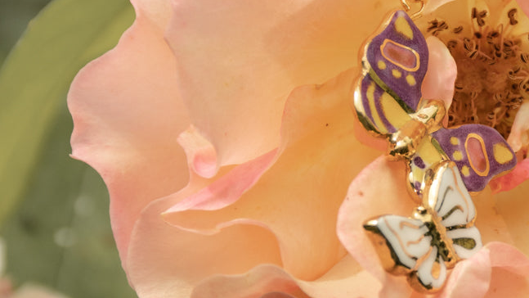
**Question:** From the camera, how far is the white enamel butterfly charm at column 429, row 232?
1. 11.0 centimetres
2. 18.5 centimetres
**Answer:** 2. 18.5 centimetres

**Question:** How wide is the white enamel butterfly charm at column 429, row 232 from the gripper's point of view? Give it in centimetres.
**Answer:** 1.2 centimetres

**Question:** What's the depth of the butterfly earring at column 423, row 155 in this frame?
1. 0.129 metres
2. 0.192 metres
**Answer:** 2. 0.192 metres

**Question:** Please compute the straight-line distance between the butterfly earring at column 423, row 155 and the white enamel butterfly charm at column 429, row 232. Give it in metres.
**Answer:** 0.011 metres

